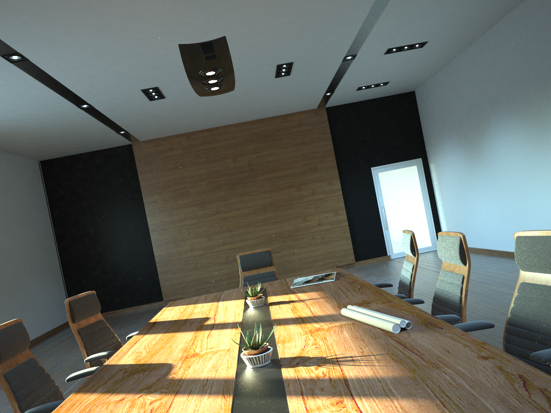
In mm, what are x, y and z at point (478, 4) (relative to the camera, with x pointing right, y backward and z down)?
(2704, -6361, -2990)

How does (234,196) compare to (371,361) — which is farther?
(234,196)

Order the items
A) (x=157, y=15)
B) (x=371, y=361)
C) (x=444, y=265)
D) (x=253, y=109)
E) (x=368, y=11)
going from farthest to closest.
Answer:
(x=253, y=109)
(x=368, y=11)
(x=157, y=15)
(x=444, y=265)
(x=371, y=361)

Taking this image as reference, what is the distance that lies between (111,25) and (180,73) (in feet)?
6.22

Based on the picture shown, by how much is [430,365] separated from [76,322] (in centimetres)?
301

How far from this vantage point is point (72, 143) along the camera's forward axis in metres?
9.61

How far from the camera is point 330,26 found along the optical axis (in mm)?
6102

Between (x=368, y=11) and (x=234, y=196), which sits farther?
(x=234, y=196)

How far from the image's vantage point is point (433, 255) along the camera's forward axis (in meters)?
10.2

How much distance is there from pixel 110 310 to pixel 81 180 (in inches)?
118

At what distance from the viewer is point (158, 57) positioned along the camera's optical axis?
6.02m

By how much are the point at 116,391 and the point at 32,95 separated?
5679 millimetres

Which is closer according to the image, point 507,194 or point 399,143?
point 507,194

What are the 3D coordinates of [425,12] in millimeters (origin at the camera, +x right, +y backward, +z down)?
(1977, -6265, -2846)

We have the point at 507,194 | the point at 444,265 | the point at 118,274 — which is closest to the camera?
the point at 444,265

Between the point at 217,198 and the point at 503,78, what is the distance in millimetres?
6112

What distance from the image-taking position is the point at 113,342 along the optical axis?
4070 mm

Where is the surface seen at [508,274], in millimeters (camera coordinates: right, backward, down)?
(3343, -6830, 660)

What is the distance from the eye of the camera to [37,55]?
208 inches

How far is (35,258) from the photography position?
9.61m

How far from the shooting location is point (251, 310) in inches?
138

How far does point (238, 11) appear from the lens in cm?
516

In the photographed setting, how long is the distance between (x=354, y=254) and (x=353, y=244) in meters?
0.21
